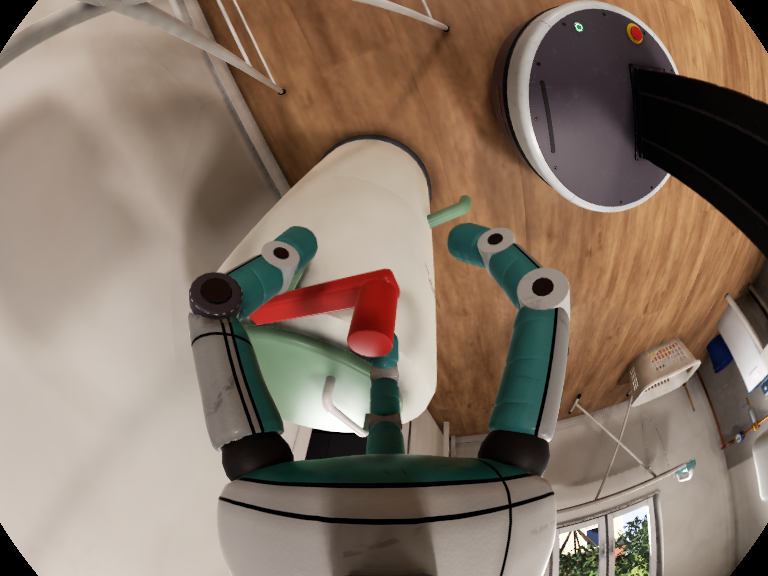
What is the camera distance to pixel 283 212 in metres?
0.336

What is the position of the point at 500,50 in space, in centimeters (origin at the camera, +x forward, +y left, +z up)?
(43.4, -28.2, 57.5)

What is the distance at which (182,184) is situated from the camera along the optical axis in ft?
1.423

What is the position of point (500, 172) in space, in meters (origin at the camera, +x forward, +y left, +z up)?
(0.708, -0.347, 0.344)

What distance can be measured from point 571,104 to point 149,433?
96.9 centimetres

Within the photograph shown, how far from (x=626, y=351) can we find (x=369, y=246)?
6.159 ft

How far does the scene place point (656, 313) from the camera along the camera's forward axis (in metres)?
0.977

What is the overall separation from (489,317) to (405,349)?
3.219 feet

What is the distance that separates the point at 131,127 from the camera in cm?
29.4

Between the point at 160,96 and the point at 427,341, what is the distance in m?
0.732

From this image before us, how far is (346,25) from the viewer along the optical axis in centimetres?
46.5

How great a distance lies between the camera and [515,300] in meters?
0.072

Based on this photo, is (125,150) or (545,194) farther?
(545,194)

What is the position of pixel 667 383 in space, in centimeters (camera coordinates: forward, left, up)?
(113.3, -212.4, -71.6)

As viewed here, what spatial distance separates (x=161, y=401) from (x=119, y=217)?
0.324 metres

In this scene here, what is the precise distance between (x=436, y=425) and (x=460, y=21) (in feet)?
7.925

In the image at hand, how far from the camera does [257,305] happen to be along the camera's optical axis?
0.074 m

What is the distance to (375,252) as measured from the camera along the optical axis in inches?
11.71

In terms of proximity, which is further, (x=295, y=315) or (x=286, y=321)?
(x=286, y=321)

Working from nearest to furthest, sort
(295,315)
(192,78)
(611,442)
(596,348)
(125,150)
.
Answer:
1. (295,315)
2. (125,150)
3. (192,78)
4. (596,348)
5. (611,442)

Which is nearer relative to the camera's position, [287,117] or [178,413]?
[178,413]

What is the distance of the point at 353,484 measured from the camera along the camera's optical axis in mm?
28

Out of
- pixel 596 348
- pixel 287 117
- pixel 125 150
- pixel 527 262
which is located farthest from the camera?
pixel 596 348
